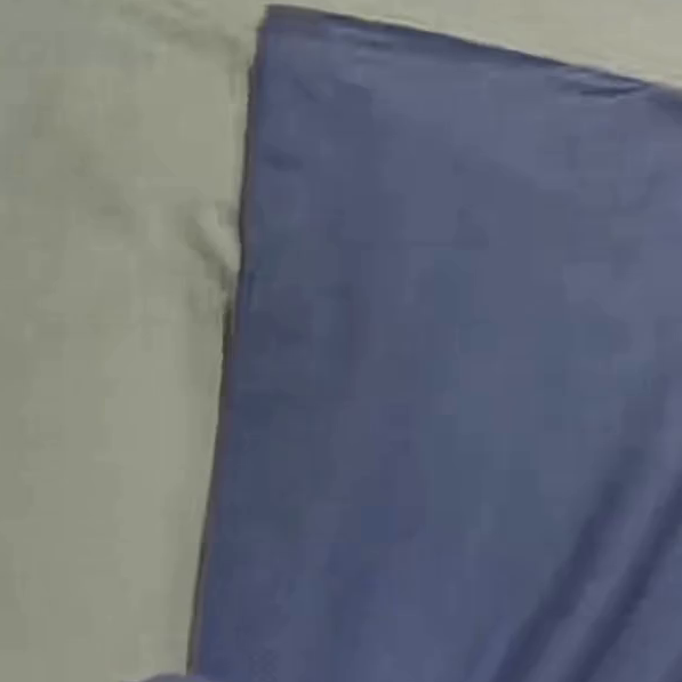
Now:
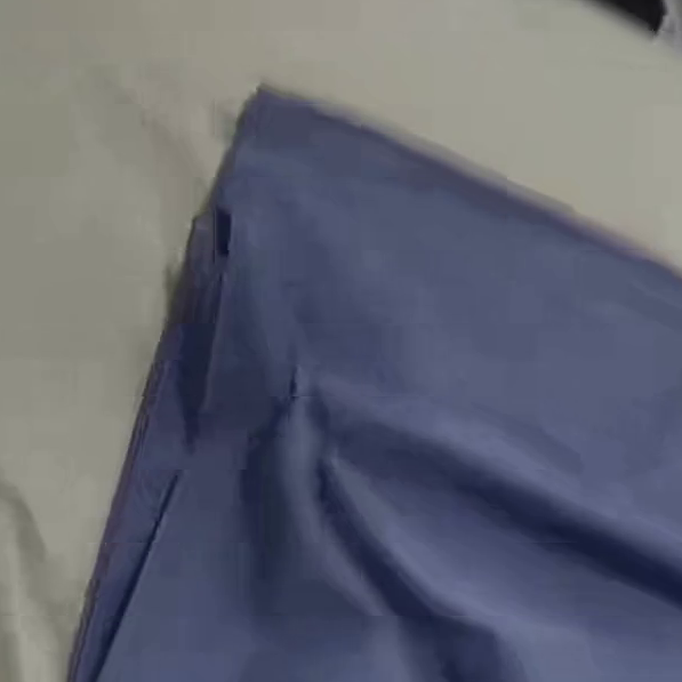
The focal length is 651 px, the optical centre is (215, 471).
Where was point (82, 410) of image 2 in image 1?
[226, 142]
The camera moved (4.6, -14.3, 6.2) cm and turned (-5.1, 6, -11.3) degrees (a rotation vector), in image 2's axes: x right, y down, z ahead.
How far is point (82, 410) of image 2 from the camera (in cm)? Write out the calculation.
In image 1: (226, 142)
Lens distortion: too large to triangulate
Estimated depth ≈ 17.9 cm
